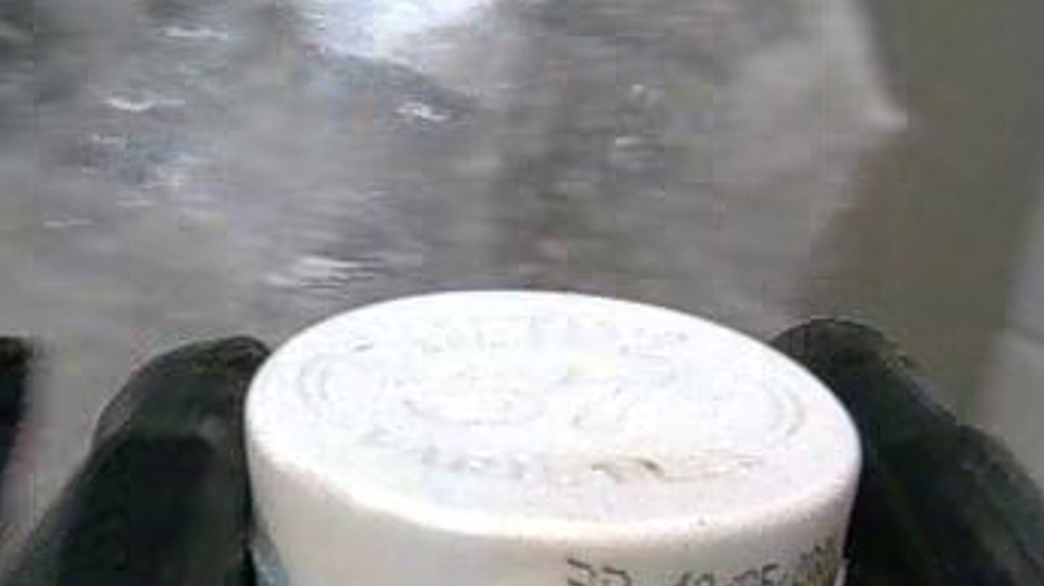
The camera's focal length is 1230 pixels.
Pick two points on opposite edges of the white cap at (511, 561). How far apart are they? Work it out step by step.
Physical size ~ 3.2 cm
Edge pixels: (256, 561), (839, 561)
Size in pixels = 839 - 256 = 583 px
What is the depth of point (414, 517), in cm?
6.0
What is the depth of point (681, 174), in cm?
27.0
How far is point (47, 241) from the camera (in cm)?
17.6
